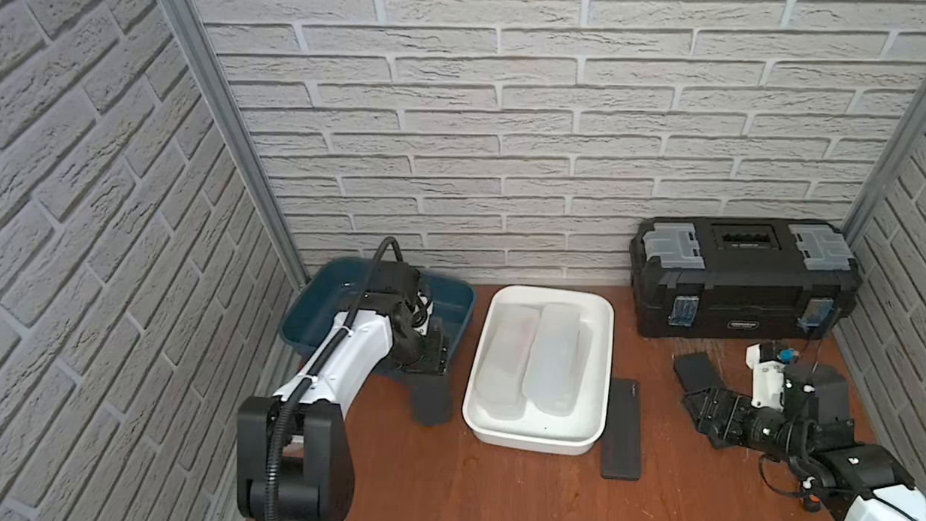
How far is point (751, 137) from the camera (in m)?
1.008
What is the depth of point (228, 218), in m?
0.986
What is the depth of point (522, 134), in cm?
100.7
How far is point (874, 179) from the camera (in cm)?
104.7
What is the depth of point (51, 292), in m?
0.613
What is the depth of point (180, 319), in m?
0.842
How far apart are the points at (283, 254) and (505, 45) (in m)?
0.646
